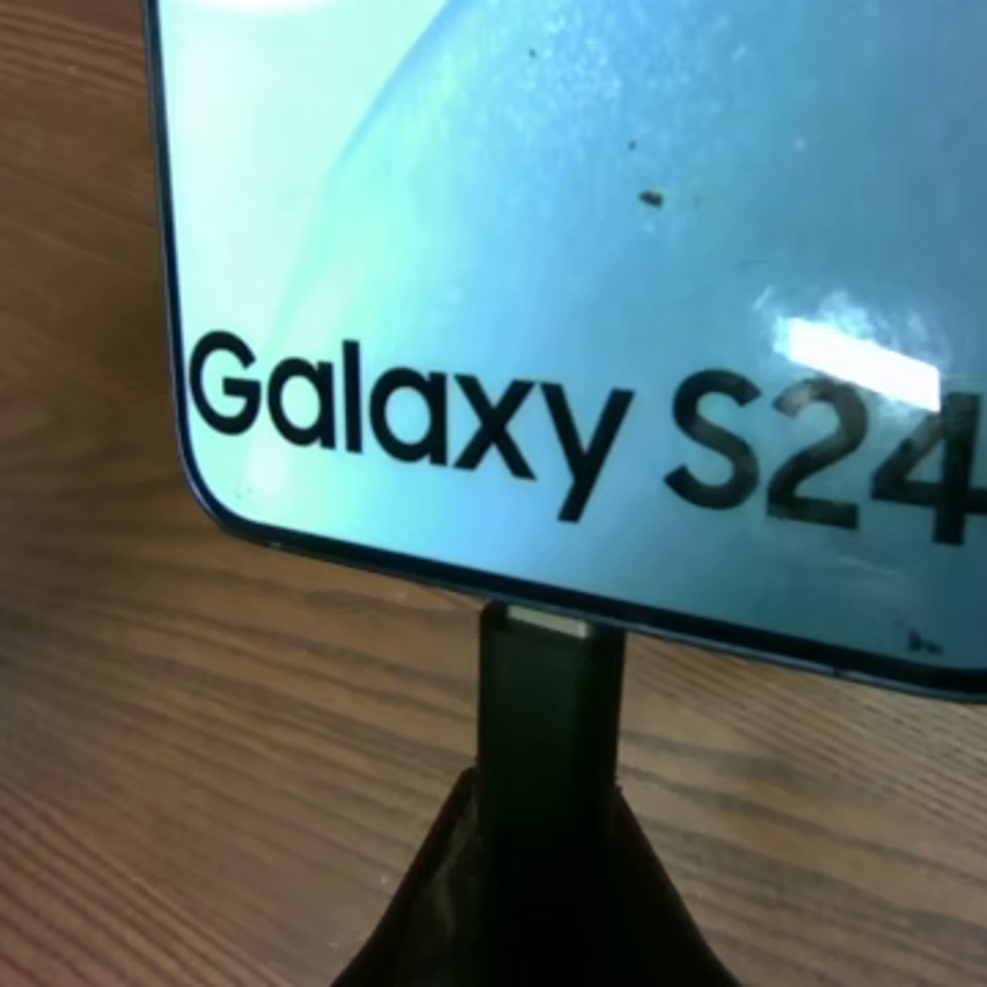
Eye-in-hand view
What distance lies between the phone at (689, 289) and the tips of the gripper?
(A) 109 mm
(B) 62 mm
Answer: B
